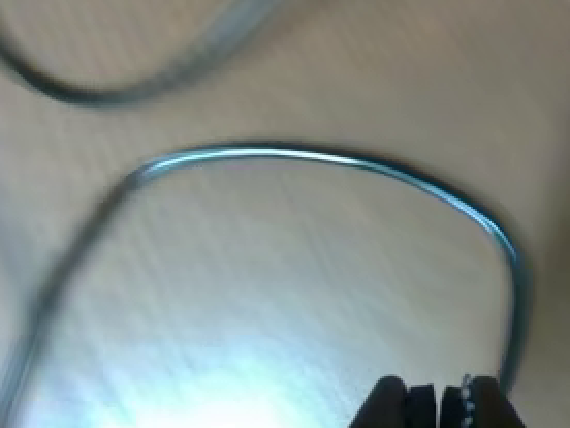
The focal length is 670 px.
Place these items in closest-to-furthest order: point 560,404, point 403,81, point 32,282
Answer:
point 560,404 → point 403,81 → point 32,282

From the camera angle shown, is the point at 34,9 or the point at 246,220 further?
the point at 34,9

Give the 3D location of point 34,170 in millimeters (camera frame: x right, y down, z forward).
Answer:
(-77, -14, 233)

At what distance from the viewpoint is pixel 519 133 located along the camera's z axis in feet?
0.650

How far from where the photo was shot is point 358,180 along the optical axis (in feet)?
0.684

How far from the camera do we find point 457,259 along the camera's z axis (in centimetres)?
19.8

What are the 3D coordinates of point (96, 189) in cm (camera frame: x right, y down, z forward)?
(-5.7, -0.8, 22.8)

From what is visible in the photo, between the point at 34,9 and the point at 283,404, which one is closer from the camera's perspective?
the point at 283,404

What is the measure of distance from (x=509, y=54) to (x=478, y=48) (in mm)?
10

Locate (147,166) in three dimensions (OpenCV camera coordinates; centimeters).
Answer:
(-4.1, -1.5, 22.5)

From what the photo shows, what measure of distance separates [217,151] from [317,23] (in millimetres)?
52

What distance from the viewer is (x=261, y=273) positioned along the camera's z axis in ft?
0.696

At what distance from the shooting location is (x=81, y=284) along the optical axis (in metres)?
0.225

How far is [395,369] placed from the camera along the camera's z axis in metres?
0.199

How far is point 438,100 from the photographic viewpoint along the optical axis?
0.674 feet

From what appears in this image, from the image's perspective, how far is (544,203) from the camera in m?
0.194

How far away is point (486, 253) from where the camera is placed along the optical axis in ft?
0.645

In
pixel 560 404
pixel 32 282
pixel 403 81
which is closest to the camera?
pixel 560 404

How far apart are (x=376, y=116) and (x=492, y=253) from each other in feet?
0.183

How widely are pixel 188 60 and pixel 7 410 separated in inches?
4.68

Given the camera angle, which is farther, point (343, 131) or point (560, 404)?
point (343, 131)

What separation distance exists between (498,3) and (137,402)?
0.166 m

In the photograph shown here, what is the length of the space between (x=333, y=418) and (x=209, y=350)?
42 millimetres
